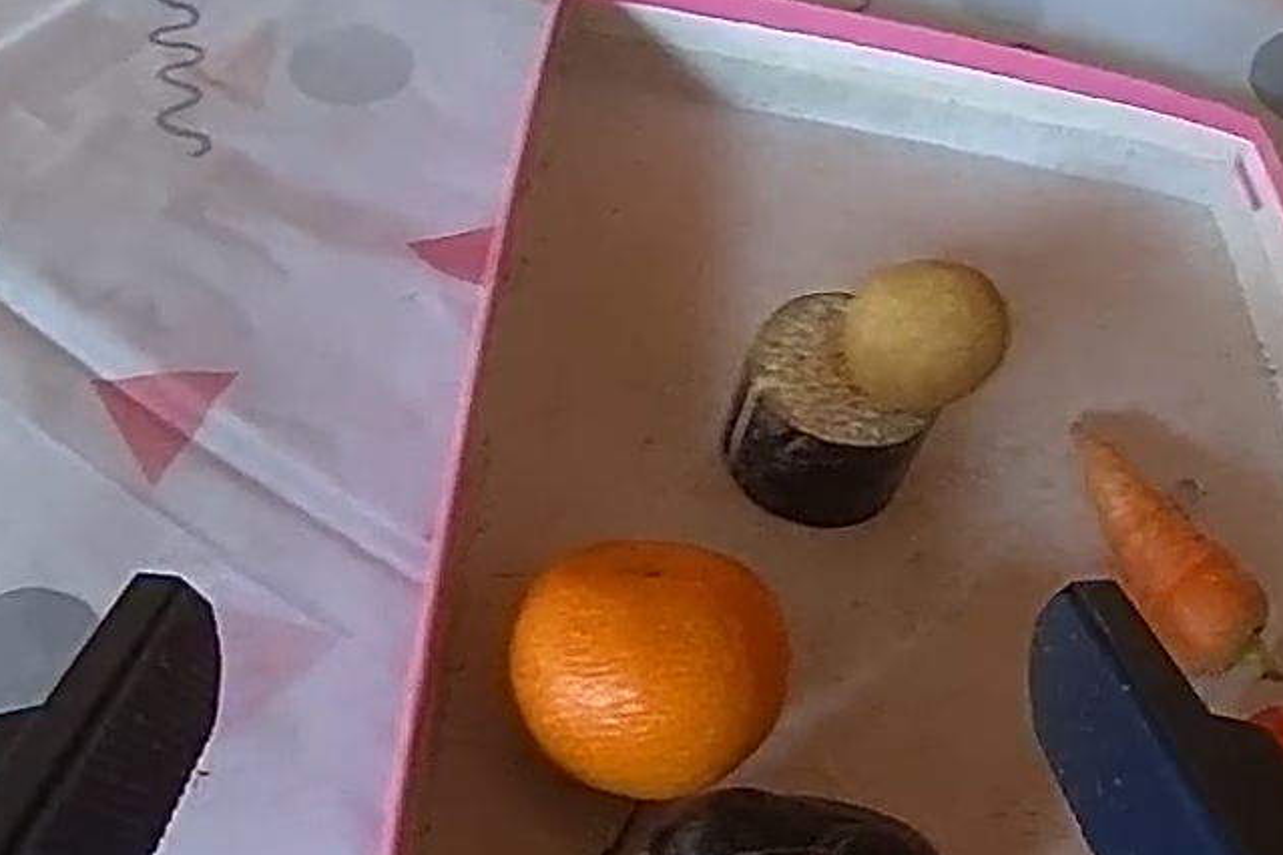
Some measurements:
is the yellow ball located at column 926, row 326 thinner than 0.04 m across
(yes/no)
Yes
What's the camera's distance to the carrot located at column 1183, row 579?
From the lens, the carrot located at column 1183, row 579 is about 0.202 m away.
How far does the yellow ball located at column 926, row 326 lie from the point of view of this shot?
In this image, the depth of the yellow ball located at column 926, row 326 is roughly 0.191 m.
